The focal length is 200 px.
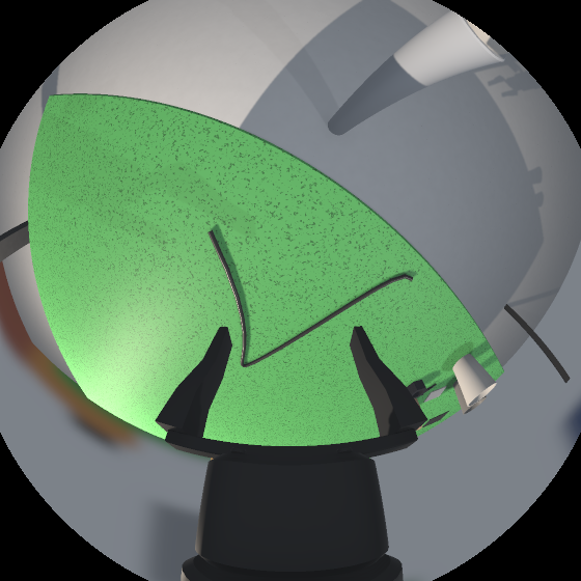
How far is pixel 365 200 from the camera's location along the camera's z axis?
84.6 cm

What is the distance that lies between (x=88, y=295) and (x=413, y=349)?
0.48 m

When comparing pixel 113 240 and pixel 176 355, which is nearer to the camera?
pixel 113 240

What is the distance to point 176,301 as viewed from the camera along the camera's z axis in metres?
0.19

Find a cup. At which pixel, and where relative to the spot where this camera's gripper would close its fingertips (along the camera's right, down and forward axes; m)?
[472,379], offset (0.336, 0.136, 0.121)

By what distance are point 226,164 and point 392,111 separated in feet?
3.38

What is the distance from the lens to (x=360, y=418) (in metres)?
0.37

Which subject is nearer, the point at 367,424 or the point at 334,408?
the point at 334,408

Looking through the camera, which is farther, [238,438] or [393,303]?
[238,438]

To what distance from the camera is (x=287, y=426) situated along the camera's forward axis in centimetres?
37.5

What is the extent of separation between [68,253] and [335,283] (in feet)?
1.14

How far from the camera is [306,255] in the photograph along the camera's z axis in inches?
6.76

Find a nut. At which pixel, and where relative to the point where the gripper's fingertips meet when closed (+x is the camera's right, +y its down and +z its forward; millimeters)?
[416,387], offset (233, 152, 175)

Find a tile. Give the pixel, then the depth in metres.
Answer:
(435, 393), 0.352 metres

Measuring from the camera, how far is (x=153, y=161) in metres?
0.12

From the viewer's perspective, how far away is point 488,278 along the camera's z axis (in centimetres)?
109.2

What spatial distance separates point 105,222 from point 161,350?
0.18 meters

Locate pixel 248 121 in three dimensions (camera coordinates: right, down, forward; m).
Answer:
(-0.181, -0.728, 0.641)

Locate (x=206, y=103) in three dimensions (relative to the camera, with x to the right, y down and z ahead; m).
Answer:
(-0.375, -0.840, 0.566)

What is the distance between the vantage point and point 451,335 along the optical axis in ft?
0.80
